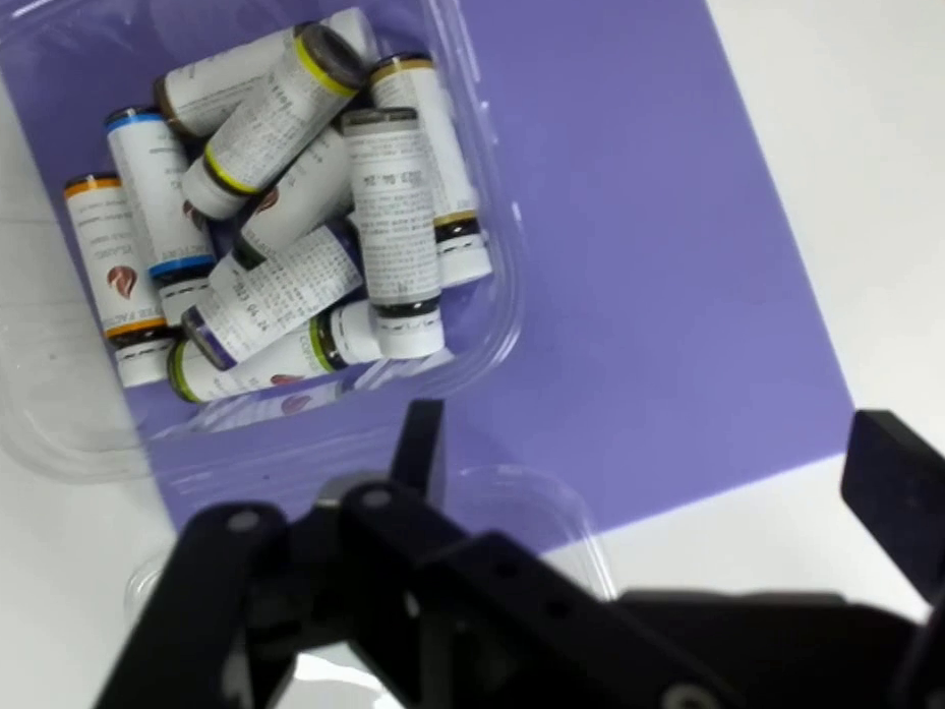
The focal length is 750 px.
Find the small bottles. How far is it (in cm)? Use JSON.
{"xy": [394, 222], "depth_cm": 23.7}
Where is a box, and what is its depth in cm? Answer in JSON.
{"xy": [23, 322], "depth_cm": 30.7}
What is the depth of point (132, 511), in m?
0.309
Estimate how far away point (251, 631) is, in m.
0.092
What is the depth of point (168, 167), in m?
0.269
